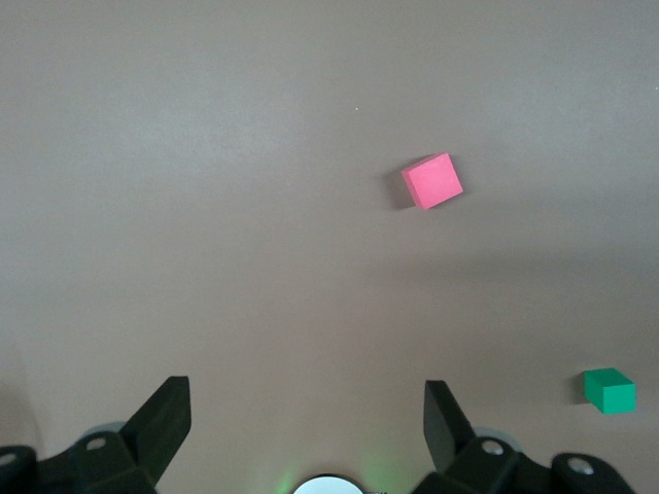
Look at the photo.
> Looking at the front of a transparency of this image, is the green cube at (610, 390) on the right or left of the pink cube at (430, 179)? Answer in JSON.
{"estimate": "right"}
> If a gripper meant to grasp the leftmost of the pink cube at (430, 179) or the green cube at (610, 390) in the image slipped onto the other one, which did it end up grasping? Answer in JSON.
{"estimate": "the green cube"}
> Scanning the photo from top to bottom, which of the green cube at (610, 390) or the pink cube at (430, 179) would you reach last? Answer in JSON.
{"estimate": "the green cube"}
